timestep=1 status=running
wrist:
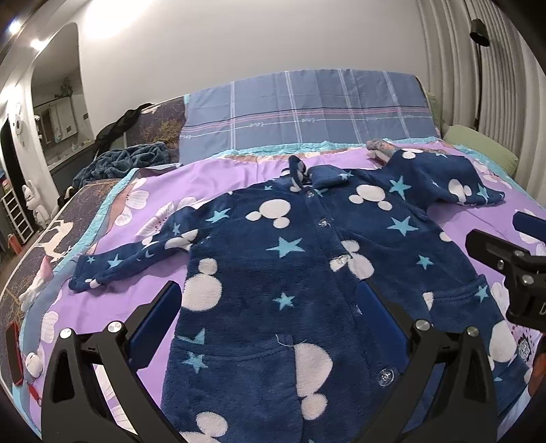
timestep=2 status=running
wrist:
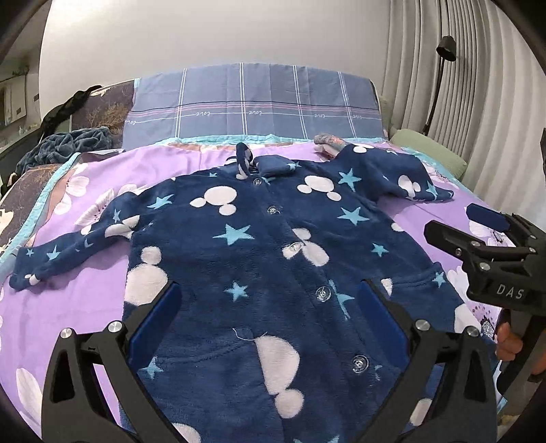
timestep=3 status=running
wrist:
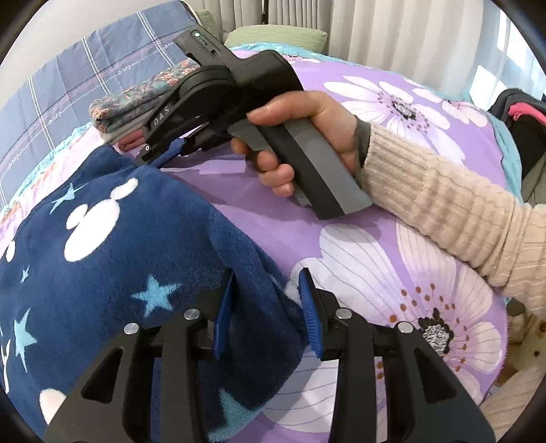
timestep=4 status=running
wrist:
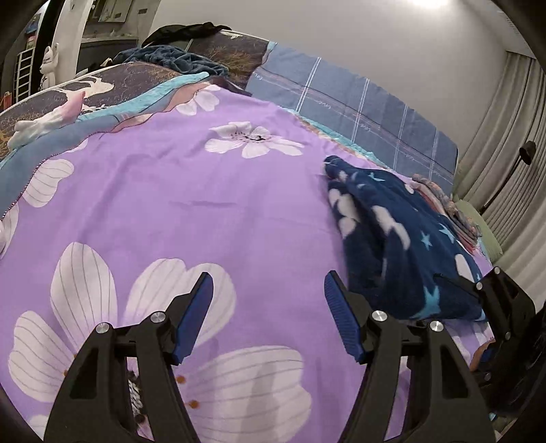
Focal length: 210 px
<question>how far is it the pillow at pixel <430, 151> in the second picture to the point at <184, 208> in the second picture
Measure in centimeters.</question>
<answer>126.8 centimetres</answer>
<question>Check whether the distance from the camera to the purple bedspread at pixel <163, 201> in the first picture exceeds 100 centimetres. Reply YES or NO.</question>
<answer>NO</answer>
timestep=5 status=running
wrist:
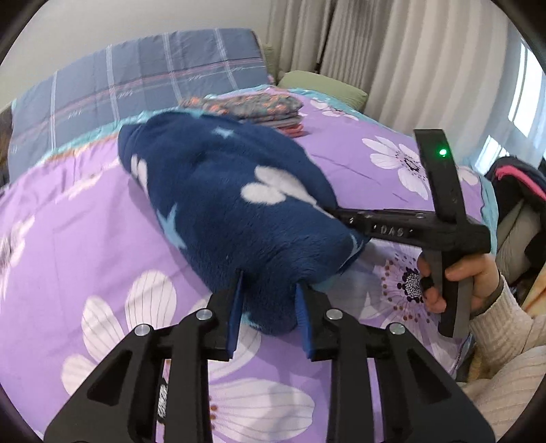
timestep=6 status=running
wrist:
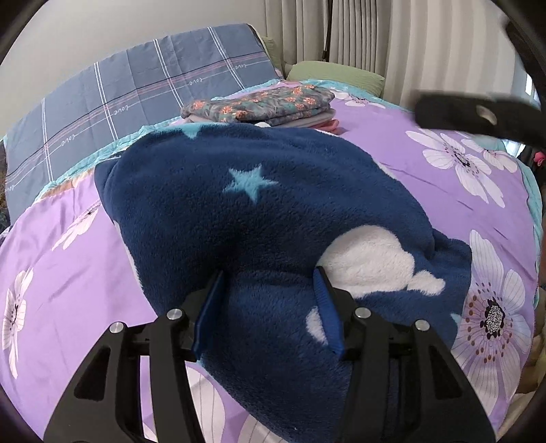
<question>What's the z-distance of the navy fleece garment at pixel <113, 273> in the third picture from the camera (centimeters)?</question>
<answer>10.3 centimetres</answer>
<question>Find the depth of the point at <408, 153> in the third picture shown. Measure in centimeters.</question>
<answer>13.2 centimetres</answer>
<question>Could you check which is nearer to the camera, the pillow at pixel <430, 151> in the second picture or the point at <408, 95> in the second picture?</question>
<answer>the pillow at pixel <430, 151> in the second picture</answer>
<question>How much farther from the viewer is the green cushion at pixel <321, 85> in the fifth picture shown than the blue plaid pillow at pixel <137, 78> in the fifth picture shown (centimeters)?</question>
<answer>32.4 centimetres</answer>
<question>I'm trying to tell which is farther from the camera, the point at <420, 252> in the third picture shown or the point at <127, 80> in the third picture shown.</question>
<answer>the point at <127, 80> in the third picture shown</answer>
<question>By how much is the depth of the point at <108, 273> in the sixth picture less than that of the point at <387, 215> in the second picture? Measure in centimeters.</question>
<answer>17.4 centimetres</answer>
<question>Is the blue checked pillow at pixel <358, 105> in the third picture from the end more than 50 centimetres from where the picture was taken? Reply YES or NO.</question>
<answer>YES</answer>
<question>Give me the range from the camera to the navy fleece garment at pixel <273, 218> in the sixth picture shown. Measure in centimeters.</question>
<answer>11.7 centimetres</answer>
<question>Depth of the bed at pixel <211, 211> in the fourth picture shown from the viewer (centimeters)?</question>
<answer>23.1 centimetres</answer>
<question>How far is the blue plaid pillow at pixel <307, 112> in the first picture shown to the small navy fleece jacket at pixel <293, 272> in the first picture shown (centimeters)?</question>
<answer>93.6 centimetres</answer>
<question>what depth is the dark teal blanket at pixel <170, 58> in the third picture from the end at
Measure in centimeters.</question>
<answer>66.5 centimetres</answer>
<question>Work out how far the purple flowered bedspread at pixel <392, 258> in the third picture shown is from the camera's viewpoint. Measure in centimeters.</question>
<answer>15.3 centimetres</answer>
